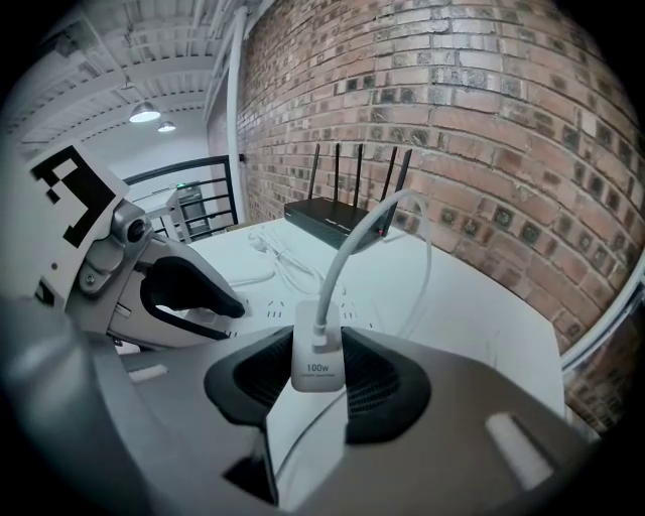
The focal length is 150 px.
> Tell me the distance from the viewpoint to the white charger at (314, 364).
The white charger at (314, 364) is at a depth of 90 millimeters.
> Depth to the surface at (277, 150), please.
Seen from the camera, the surface at (277, 150) lies at a depth of 805 millimeters.
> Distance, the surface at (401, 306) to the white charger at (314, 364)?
Straight-line distance, the surface at (401, 306) to the white charger at (314, 364): 174 millimeters.
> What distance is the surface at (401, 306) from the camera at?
Measured from the camera, the surface at (401, 306) is 209 millimeters away.
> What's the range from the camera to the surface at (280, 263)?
The scene depth at the surface at (280, 263) is 260 millimeters.
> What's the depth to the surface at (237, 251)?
The range from the camera to the surface at (237, 251) is 293 millimeters.
